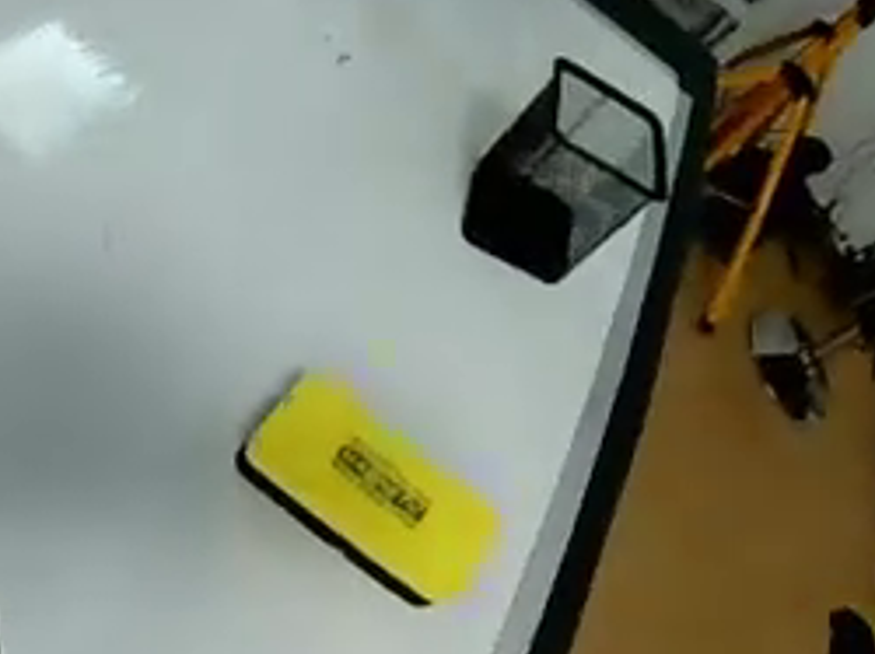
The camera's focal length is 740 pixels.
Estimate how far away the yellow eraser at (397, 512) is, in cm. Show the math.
Real size: about 11.1 cm
Opposite edges: (273, 413), (473, 572)
Apparent size = sqrt((473 - 273)^2 + (572 - 413)^2) = 256 px
Depth = focal length * real size / apparent size = 740 * 11.1 / 256 = 32.1 cm
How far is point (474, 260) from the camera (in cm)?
43.0
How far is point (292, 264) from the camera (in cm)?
36.9
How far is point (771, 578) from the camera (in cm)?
151.6
